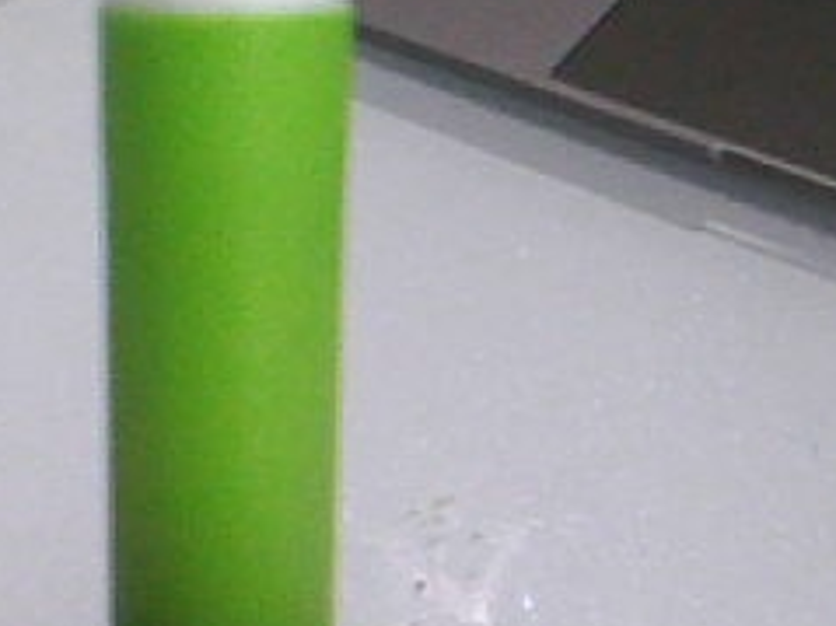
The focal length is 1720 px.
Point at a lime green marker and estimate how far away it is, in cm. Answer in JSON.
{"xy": [222, 22], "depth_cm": 8.9}
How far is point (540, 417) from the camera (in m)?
0.330
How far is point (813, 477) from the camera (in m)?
0.318
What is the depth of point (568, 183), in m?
0.378
